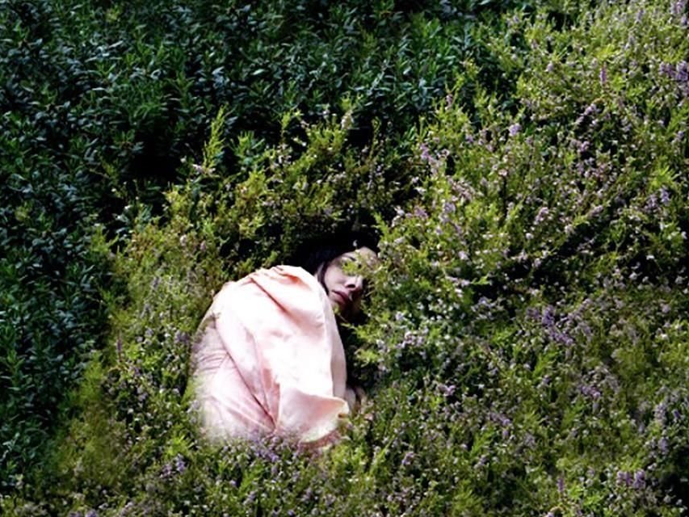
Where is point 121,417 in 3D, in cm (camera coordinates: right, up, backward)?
(-78, -56, -489)

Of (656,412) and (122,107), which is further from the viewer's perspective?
(122,107)

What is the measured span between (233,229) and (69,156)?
731mm

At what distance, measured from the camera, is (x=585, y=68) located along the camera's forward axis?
5836 millimetres

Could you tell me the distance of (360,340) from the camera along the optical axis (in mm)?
5429

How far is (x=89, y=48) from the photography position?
595 centimetres

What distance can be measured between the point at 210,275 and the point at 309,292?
46cm

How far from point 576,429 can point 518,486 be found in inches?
10.8

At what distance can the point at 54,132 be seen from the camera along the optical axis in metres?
5.73

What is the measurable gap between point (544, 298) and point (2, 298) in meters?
1.99

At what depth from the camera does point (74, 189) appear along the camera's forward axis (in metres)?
5.52

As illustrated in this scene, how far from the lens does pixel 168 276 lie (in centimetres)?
530

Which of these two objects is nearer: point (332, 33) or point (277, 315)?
point (277, 315)

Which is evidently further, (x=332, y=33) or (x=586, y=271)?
(x=332, y=33)

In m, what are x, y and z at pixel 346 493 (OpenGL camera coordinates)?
(0.01, -0.78, -4.61)

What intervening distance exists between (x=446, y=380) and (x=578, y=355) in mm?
474

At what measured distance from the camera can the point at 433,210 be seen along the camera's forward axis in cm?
538

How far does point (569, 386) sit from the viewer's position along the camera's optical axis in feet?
15.7

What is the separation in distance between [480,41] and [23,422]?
2643 mm

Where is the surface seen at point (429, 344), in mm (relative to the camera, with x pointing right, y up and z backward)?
(301, -306, -4923)

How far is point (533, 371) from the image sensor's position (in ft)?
16.0
